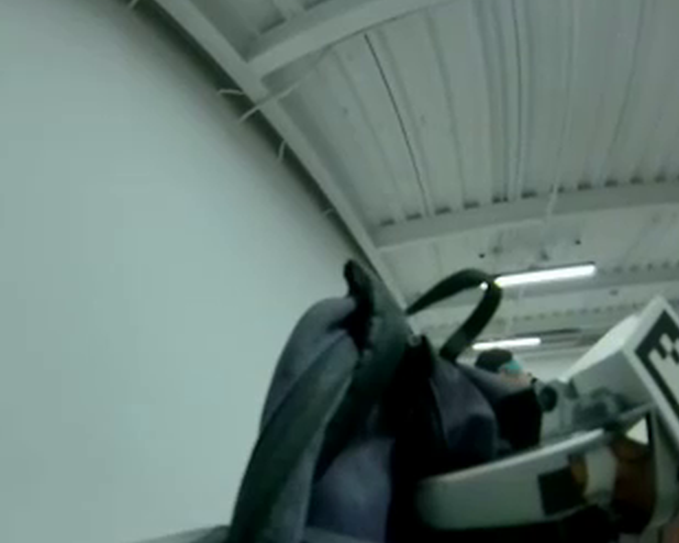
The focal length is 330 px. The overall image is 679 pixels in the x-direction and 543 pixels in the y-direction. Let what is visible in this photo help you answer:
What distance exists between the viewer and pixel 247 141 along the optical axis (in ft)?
6.153

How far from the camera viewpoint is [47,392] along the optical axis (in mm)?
547

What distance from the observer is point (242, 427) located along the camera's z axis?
1245mm

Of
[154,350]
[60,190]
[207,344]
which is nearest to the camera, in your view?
[60,190]

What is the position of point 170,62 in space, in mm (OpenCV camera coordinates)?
(-708, -1043, 1403)

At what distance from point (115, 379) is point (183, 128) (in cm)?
113.4

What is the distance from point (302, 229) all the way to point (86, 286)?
1627 mm

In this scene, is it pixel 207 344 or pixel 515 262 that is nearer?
pixel 207 344

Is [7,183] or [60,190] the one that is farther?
[60,190]

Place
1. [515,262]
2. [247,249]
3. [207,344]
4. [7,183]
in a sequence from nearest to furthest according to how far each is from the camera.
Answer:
[7,183] < [207,344] < [247,249] < [515,262]

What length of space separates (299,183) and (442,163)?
1098 mm

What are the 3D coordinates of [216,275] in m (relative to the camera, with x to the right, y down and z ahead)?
(-0.503, 0.004, 1.335)

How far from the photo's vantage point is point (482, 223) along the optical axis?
310.3 cm

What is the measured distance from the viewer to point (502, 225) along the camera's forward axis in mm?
3064

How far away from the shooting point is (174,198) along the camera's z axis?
3.954 feet

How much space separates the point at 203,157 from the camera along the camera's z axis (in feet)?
4.779

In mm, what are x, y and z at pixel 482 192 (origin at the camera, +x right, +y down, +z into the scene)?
(1223, -696, 3003)

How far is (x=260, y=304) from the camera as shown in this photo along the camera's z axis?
1.598 m

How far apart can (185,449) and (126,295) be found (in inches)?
22.32

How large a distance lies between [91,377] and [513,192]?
3.311m

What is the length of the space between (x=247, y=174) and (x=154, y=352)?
1.164 meters

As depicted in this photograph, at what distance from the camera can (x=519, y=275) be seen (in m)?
3.760

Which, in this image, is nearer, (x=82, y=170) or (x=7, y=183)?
(x=7, y=183)
